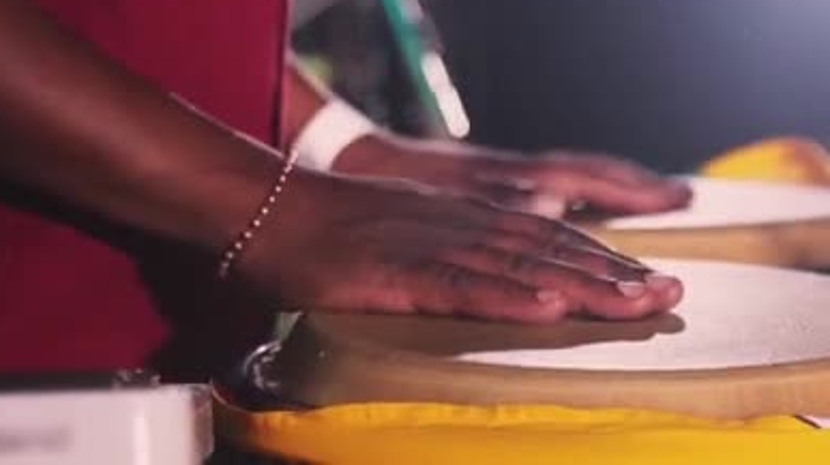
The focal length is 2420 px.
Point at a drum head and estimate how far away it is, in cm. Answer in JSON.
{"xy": [657, 358], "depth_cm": 94.2}
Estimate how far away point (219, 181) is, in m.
1.005
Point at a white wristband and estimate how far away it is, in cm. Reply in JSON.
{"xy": [331, 133], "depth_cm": 141.3}
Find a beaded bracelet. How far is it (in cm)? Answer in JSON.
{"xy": [256, 219], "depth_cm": 100.0}
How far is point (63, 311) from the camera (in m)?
1.124
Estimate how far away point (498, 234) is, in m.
0.998
